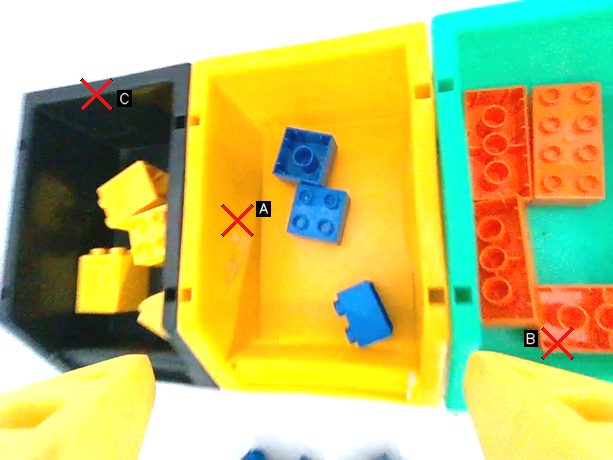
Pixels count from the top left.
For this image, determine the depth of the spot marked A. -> 22.0 cm
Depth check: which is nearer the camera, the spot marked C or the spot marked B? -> The spot marked B
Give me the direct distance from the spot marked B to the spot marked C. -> 28.1 cm
